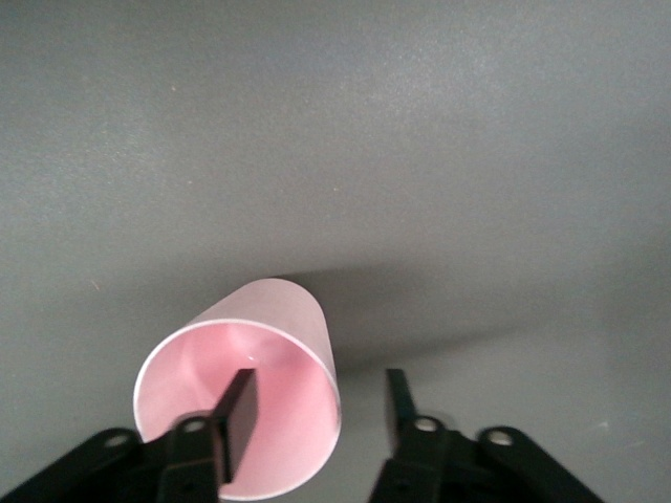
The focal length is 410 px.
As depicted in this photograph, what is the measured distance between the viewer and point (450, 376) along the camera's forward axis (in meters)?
0.236

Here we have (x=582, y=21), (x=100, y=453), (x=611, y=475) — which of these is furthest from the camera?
(x=611, y=475)

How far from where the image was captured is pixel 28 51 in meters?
0.200

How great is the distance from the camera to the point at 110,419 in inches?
9.52

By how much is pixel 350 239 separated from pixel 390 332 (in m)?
0.058

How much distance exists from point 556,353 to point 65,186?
0.287 metres

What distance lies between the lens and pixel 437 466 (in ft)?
0.311

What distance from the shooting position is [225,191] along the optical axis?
21.4 centimetres

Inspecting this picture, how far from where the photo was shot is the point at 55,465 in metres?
0.099

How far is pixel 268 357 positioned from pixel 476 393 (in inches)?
4.85

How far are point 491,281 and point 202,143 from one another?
0.562 feet

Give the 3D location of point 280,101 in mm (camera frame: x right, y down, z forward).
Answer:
(-29, -77, 204)

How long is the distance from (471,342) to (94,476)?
191 millimetres

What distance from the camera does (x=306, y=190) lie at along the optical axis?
21.4 cm

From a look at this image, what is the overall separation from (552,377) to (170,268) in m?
0.228

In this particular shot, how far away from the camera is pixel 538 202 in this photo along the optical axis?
0.706 feet

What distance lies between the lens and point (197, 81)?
202 mm

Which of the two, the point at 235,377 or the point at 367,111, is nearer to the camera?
the point at 235,377

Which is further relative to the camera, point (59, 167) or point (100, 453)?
point (59, 167)

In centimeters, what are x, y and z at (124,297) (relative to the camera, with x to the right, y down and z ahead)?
(-12.0, 2.5, 22.6)

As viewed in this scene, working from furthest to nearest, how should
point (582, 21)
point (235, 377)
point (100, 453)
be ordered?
point (582, 21)
point (235, 377)
point (100, 453)

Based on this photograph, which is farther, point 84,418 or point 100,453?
point 84,418

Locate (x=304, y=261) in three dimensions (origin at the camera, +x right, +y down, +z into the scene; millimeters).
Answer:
(-18, 5, 222)
